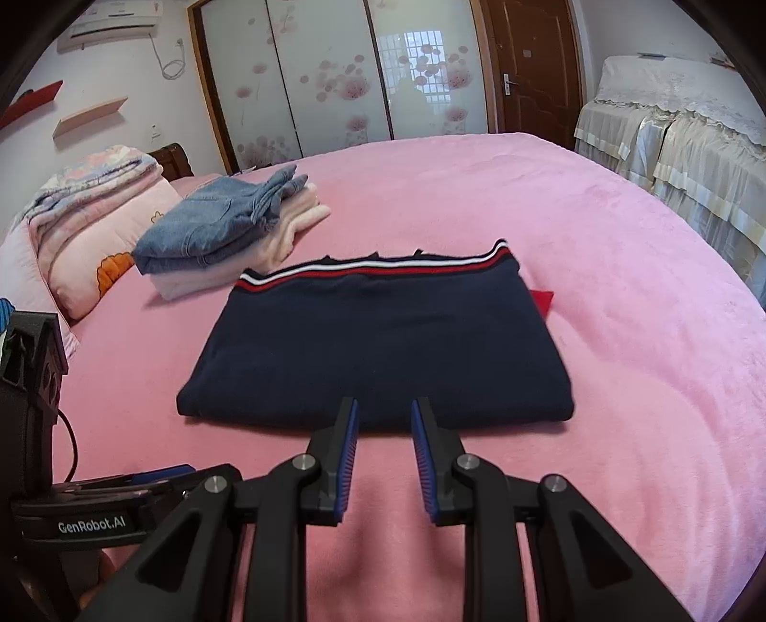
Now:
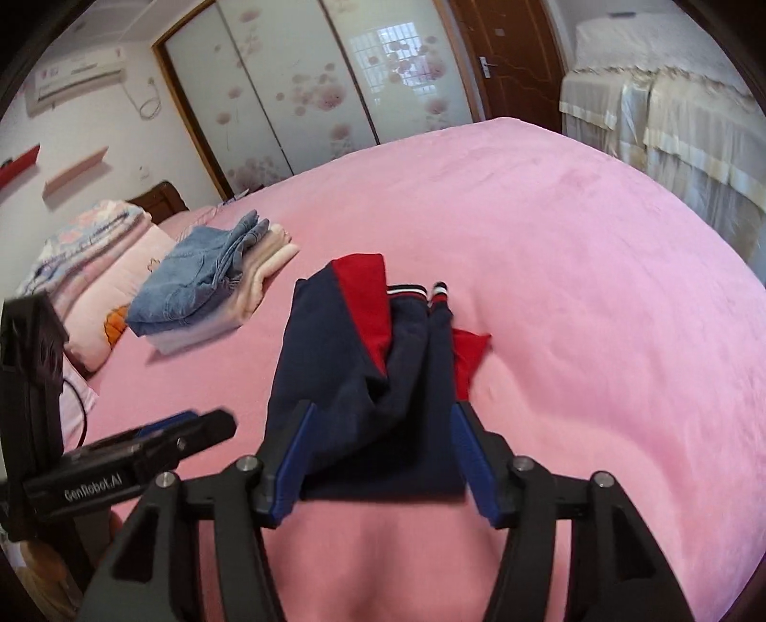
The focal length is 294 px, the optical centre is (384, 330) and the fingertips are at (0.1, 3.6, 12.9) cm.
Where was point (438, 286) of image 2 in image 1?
[500, 241]
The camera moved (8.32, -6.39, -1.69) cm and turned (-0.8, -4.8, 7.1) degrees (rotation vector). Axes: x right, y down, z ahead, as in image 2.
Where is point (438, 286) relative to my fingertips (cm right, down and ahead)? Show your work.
Same point in image 1: (500, 241)
Lens distortion: too large to triangulate
Depth ~ 28.5 cm
Right of the camera = (x - centre x) * depth / focal length = (438 - 384) * 28.5 / 294 = 5.2 cm
Down from the camera = (y - centre y) * depth / focal length = (286 - 330) * 28.5 / 294 = -4.3 cm
From the fingertips = (right, down, depth) - fingertips = (5.2, -4.3, 28.5) - (0.1, 3.6, 12.9) = (5.1, -7.9, 15.6) cm
Between the fingers? no
